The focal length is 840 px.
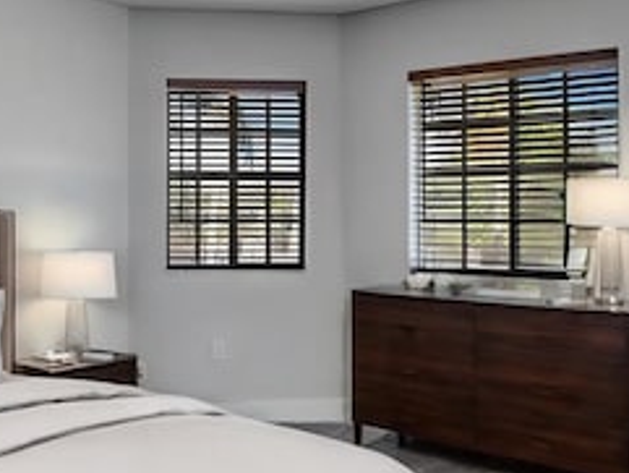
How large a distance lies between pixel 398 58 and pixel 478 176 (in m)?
0.85

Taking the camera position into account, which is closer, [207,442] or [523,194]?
[207,442]

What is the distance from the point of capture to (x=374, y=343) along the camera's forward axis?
458 cm

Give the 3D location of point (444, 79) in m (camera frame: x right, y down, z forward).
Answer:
(0.74, -0.90, 4.85)

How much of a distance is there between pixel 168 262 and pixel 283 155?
0.96m

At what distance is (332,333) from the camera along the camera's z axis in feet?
16.9

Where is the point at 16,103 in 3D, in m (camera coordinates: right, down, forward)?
(-1.54, -0.69, 4.21)

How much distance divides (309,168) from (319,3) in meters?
0.98

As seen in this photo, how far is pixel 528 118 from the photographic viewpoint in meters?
4.59

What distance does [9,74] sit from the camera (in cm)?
417

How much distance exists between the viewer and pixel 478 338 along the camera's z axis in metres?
4.18

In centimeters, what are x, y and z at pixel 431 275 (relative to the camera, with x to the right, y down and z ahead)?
(66, 22, 483)

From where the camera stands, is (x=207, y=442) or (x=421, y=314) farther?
(x=421, y=314)

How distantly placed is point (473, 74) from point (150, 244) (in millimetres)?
2104

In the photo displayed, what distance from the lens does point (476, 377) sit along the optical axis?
13.8 ft

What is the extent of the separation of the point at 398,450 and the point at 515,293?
1052mm

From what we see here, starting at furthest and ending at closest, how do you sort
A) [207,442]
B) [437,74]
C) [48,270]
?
1. [437,74]
2. [48,270]
3. [207,442]

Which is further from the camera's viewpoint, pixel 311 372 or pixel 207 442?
pixel 311 372

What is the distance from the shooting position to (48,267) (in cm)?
410

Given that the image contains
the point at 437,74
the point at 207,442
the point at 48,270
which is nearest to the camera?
the point at 207,442

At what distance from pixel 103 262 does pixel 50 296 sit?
32cm

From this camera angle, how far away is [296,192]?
515 centimetres

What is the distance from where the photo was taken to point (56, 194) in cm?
442
